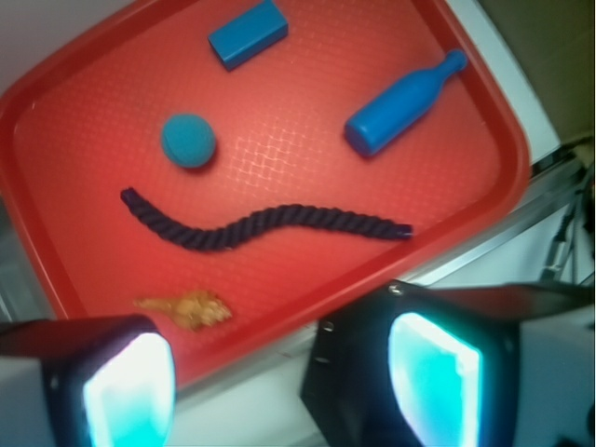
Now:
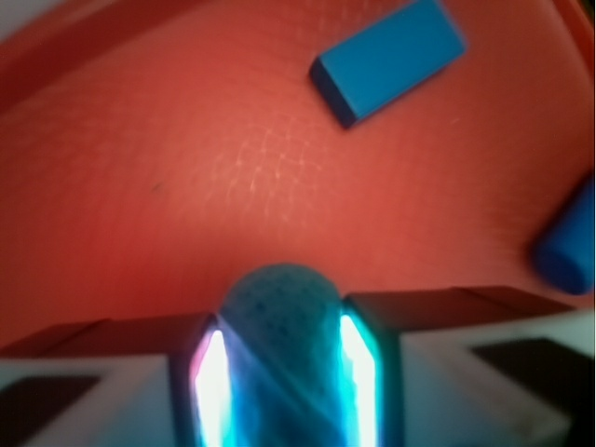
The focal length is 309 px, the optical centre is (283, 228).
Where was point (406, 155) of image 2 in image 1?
[263, 83]
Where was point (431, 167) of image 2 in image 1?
[279, 89]
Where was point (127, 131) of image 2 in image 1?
[125, 81]
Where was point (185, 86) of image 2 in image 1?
[151, 58]
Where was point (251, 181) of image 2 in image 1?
[181, 101]
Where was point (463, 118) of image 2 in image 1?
[298, 61]
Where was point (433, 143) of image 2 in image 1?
[280, 76]
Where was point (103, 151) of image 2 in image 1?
[114, 91]
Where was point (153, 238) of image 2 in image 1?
[134, 130]
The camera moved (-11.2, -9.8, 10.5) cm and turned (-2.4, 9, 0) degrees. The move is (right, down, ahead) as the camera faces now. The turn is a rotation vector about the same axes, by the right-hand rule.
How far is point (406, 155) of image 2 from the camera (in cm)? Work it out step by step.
In image 1: (263, 83)
Lens distortion: small
With the camera's turn undone = (263, 83) rotated by (2.4, -9, 0) degrees = (212, 63)
Shift in x = 212 - 406 = -194 px
Pixels from centre = 212 - 283 = -71 px
Depth = (focal length * move right - pixels from centre * move ahead) / shift = (309 * (-11.2) - (-71) * 10.5) / (-194) = (-3460.8 - (-745.5)) / (-194) = -2715.3 / (-194) = 14.0 cm
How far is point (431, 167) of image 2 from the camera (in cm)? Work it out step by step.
In image 1: (279, 89)
Lens distortion: small
With the camera's turn undone = (279, 89) rotated by (2.4, -9, 0) degrees = (229, 71)
Shift in x = 229 - 431 = -202 px
Pixels from centre = 229 - 283 = -54 px
Depth = (focal length * move right - pixels from centre * move ahead) / shift = (309 * (-11.2) - (-54) * 10.5) / (-202) = (-3460.8 - (-567)) / (-202) = -2893.8 / (-202) = 14.3 cm
